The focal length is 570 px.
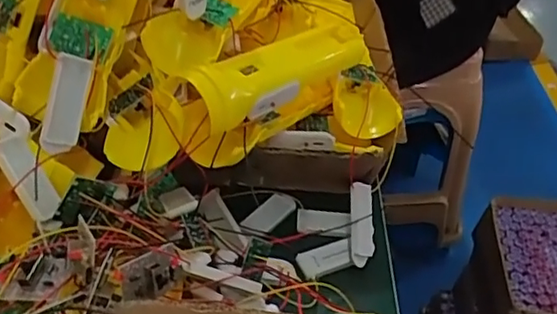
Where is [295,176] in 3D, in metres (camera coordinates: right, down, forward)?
(0.014, 0.016, 0.453)

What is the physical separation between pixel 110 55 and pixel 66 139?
0.060 meters

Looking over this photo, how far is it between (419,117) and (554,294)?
423 mm

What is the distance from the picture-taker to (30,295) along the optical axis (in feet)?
0.902

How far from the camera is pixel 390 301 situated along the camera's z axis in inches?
15.38

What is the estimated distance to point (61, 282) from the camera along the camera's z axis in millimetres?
279

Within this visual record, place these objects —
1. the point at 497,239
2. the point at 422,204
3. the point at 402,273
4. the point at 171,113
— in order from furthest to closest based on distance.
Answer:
the point at 402,273 → the point at 422,204 → the point at 497,239 → the point at 171,113

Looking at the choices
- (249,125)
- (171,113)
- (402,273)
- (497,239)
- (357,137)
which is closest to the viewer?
(171,113)

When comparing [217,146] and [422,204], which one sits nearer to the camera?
[217,146]

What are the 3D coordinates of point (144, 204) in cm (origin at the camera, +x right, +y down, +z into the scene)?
(-8.2, 2.9, 35.0)

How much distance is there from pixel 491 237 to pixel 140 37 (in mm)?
734

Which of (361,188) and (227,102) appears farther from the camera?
(361,188)

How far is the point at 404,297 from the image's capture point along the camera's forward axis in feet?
4.472

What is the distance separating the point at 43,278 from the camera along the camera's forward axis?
28.1 centimetres

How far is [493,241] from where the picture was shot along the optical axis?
0.927 metres

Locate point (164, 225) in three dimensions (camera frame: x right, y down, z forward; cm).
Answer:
(-7.1, 4.2, 35.5)

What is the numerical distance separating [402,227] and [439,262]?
158mm

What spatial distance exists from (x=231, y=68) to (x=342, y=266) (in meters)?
0.159

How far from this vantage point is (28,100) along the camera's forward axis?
349mm

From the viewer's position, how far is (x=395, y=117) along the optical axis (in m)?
0.429

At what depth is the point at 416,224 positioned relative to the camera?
1241 millimetres

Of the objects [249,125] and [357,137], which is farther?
[357,137]

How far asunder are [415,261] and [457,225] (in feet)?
0.419
